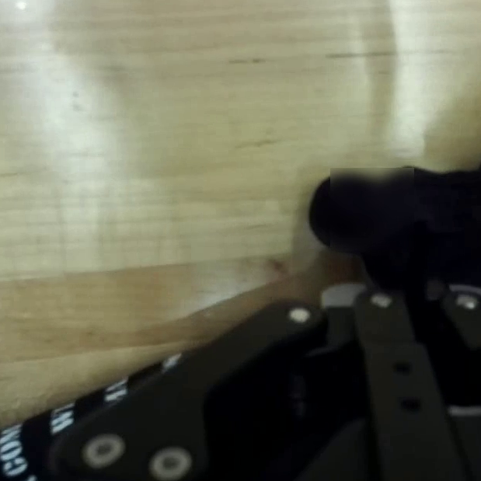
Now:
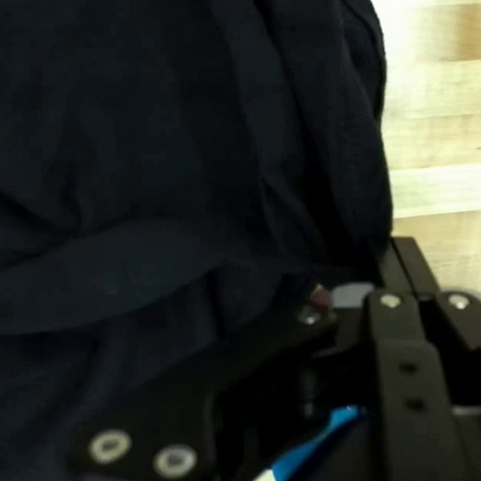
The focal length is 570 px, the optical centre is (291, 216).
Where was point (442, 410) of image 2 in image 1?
on the gripper
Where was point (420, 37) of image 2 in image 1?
out of view
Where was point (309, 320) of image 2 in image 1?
on the gripper
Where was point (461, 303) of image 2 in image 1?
on the gripper
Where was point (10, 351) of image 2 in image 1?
out of view
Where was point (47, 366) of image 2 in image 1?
out of view
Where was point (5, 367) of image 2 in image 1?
out of view
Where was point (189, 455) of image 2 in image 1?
on the gripper
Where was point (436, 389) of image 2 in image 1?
on the gripper
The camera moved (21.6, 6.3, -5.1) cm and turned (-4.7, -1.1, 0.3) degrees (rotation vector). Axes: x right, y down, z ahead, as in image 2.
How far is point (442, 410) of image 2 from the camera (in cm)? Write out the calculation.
Match in image 1: it moves with the camera, so can't triangulate
Depth: about 8.6 cm
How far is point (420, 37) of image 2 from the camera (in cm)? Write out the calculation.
Match in image 1: out of view, so can't triangulate
Depth: about 26.8 cm
